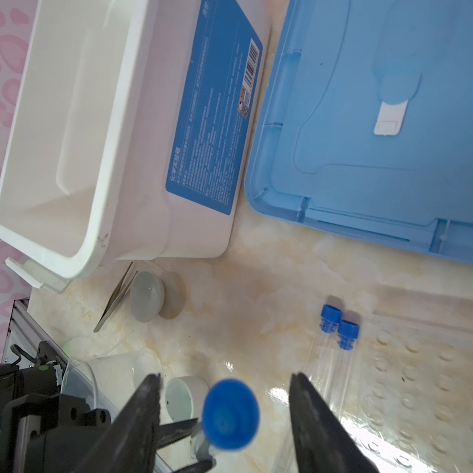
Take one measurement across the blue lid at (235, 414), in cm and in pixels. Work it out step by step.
True size: about 1.6 cm
Opposite edges: (202, 414), (259, 414)
Size in the image = 259 - 202 = 57 px
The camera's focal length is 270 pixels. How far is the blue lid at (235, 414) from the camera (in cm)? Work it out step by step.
Depth = focal length * true size / size in the image = 270 * 1.6 / 57 = 7.6 cm
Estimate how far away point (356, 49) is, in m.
0.245
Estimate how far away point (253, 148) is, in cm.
29.0
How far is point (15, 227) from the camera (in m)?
0.271
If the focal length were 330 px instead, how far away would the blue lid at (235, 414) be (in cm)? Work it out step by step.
Depth = focal length * true size / size in the image = 330 * 1.6 / 57 = 9.3 cm
